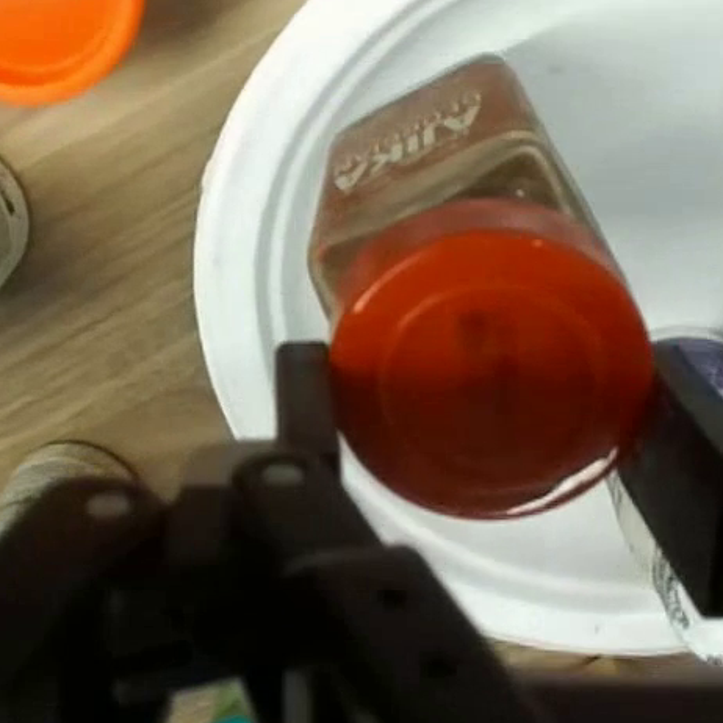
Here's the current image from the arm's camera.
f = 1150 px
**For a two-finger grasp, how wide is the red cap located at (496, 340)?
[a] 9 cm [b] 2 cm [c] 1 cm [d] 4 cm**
[d]

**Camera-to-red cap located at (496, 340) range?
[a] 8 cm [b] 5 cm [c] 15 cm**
[c]

